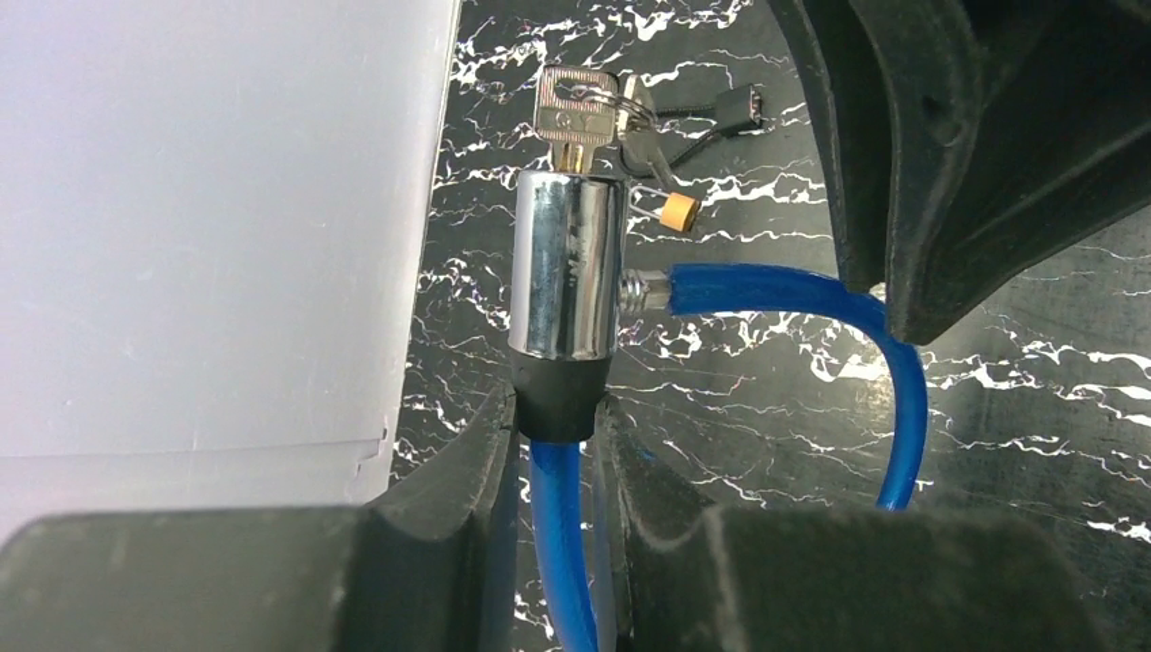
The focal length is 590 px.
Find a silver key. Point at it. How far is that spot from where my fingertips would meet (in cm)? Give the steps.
Where the fingertips would meet: pixel (555, 401), depth: about 14.9 cm
Silver key: pixel (573, 118), depth: about 12.8 cm
Forward = object depth - fingertip depth = 12.8 - 14.9 = -2.1 cm
Right of the fingertips: about 0.4 cm
Down from the fingertips: about -6.4 cm
Distance = sqrt(forward^2 + right^2 + down^2) = sqrt((-2.1)^2 + 0.4^2 + (-6.4)^2) = 6.7 cm
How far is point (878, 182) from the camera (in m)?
0.141
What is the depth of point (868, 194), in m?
0.143
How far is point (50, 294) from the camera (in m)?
0.485
